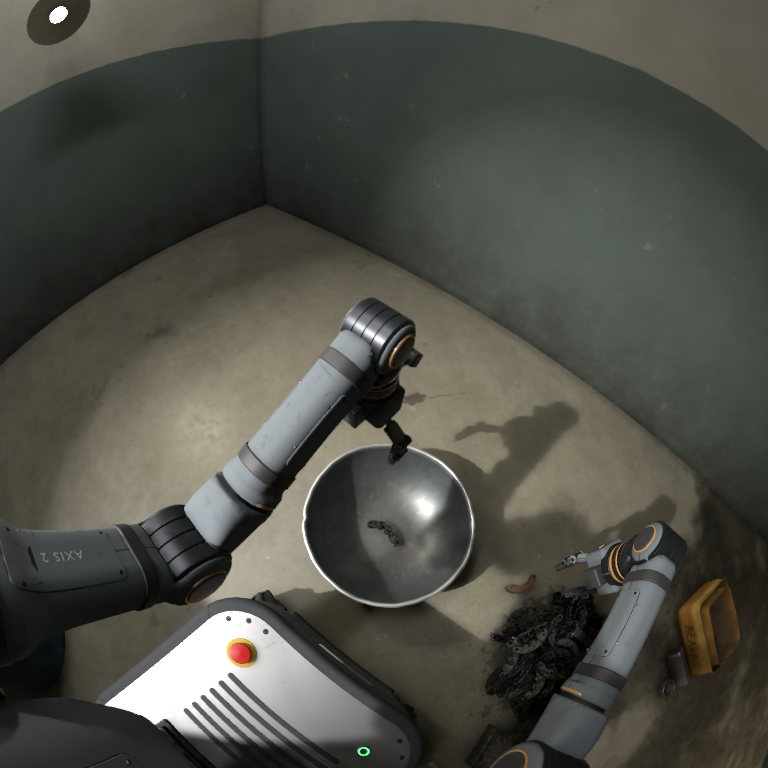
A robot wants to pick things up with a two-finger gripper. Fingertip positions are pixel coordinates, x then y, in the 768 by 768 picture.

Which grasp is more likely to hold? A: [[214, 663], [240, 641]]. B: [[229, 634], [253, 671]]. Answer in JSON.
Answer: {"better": "B", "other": "finger_hits_object"}

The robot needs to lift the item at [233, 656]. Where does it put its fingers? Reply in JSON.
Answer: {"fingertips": [[231, 636], [250, 670]]}

